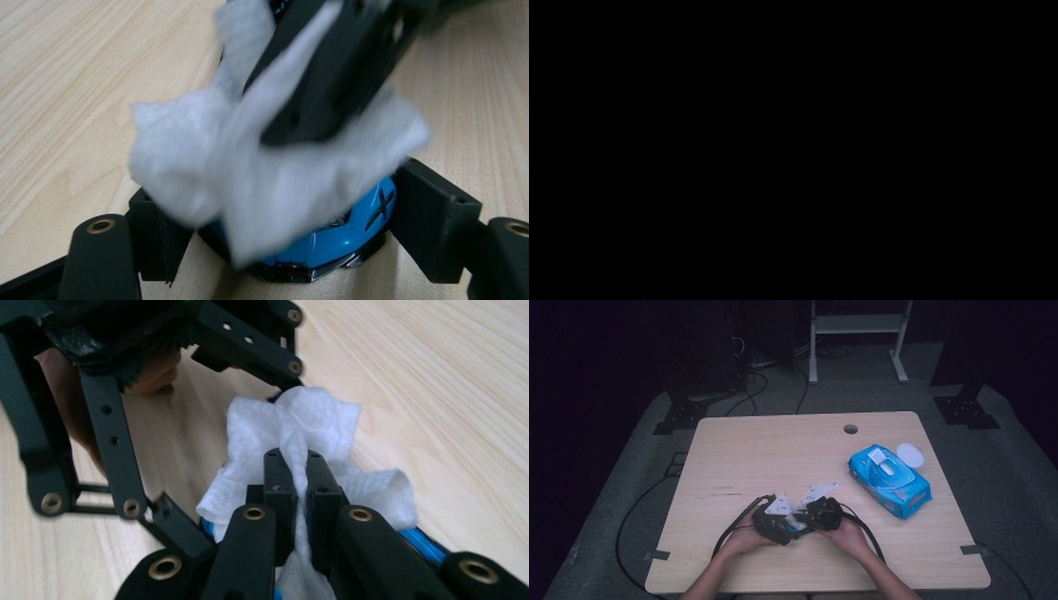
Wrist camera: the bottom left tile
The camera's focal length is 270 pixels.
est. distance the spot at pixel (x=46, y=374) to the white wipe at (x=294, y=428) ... 8.8 cm
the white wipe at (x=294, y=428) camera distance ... 9.4 cm
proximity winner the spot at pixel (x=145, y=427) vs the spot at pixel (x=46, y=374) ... The spot at pixel (x=46, y=374)
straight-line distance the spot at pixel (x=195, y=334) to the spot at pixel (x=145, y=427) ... 8.3 cm
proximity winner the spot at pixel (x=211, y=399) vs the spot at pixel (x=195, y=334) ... The spot at pixel (x=195, y=334)
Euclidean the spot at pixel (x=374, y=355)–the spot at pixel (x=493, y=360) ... 7.8 cm
